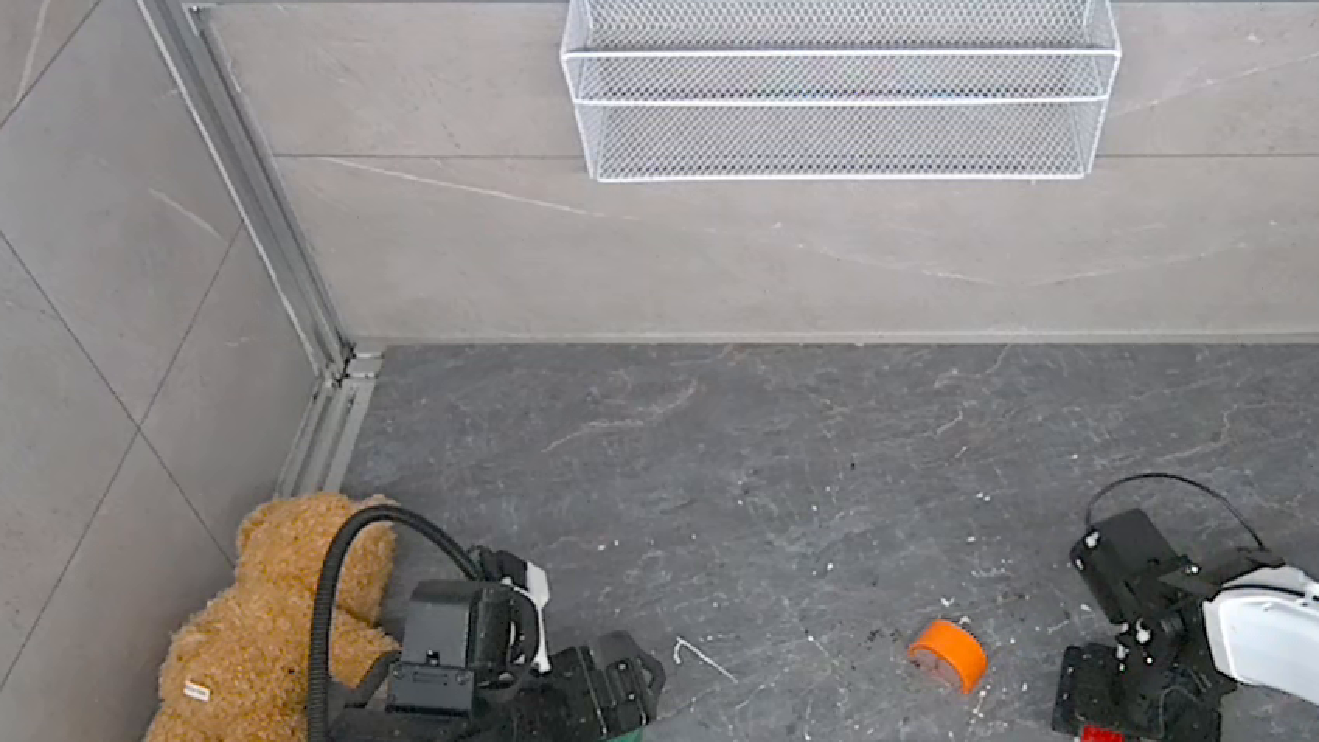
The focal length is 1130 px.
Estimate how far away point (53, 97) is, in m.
0.82
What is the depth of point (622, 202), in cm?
113.0
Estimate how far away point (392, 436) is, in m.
1.16
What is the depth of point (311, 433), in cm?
122.6
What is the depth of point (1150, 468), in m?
1.14
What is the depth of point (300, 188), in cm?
112.0
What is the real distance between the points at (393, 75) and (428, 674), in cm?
61.3
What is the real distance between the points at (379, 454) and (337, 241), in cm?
22.5
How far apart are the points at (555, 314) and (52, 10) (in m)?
0.53
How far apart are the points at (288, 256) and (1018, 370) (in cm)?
76.3
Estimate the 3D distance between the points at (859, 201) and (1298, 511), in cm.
52.4
